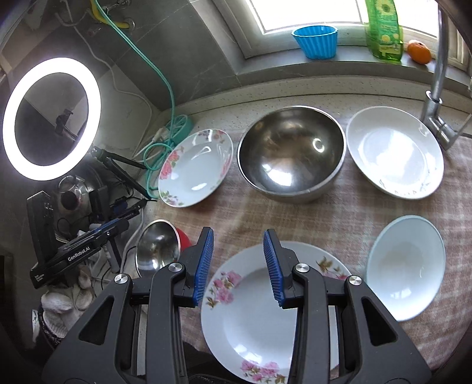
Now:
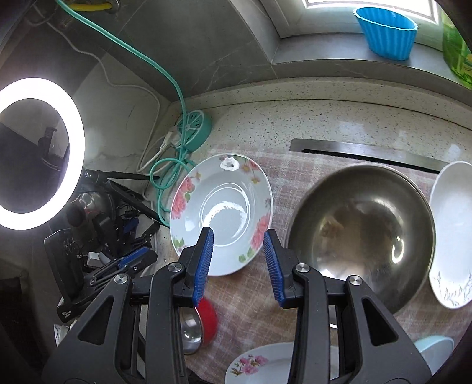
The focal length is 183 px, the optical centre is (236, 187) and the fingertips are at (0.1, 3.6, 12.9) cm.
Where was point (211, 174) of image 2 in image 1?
[192, 146]
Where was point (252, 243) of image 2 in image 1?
[220, 176]
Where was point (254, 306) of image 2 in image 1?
[224, 231]
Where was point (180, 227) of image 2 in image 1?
[166, 184]
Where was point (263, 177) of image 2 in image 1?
[227, 136]
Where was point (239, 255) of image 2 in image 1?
[210, 188]
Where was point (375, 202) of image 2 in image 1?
[302, 125]
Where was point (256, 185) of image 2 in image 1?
[223, 143]
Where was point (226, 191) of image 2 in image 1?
[203, 155]
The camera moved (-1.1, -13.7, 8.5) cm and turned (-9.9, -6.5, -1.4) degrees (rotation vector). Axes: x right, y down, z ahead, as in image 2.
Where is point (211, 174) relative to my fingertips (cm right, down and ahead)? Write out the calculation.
Same point in image 1: (192, 146)
Lens distortion: small
Corrected for the turn = (192, 146) rotated by (9.9, 6.5, 1.4) degrees = (213, 111)
Disparity in y = 111 − 174 = -63 px
Pixels from centre = 111 − 187 = -76 px
Depth = (focal length × move down − pixels from centre × move ahead) / disparity = (183 × (-13.7) − (-76) × 8.5) / (-63) = (-2507.1 − (-646)) / (-63) = -1861.1 / (-63) = 29.5 cm
Right of the camera = (x − centre x) × depth / focal length = (211 − 236) × 29.5 / 183 = -4.0 cm
Down from the camera = (y − centre y) × depth / focal length = (174 − 187) × 29.5 / 183 = -2.1 cm
From the fingertips = (right, down, depth) − fingertips = (-4.0, -2.1, 29.5) − (0.1, 3.6, 12.9) = (-4.1, -5.7, 16.6) cm
Is that point where the fingertips would close? no
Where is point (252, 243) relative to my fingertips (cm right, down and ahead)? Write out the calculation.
Same point in image 1: (220, 176)
Lens distortion: small
Corrected for the turn = (220, 176) rotated by (9.9, 6.5, 1.4) degrees = (241, 144)
Disparity in y = 144 − 243 = -99 px
Pixels from centre = 144 − 187 = -43 px
Depth = (focal length × move down − pixels from centre × move ahead) / disparity = (183 × (-13.7) − (-43) × 8.5) / (-99) = (-2507.1 − (-365.5)) / (-99) = -2141.6 / (-99) = 21.6 cm
Right of the camera ≈ 2.0 cm
Down from the camera ≈ 7.0 cm
From the fingertips = (right, down, depth) − fingertips = (2.0, 7.0, 21.6) − (0.1, 3.6, 12.9) = (1.9, 3.4, 8.7) cm
Is that point where the fingertips would close? no
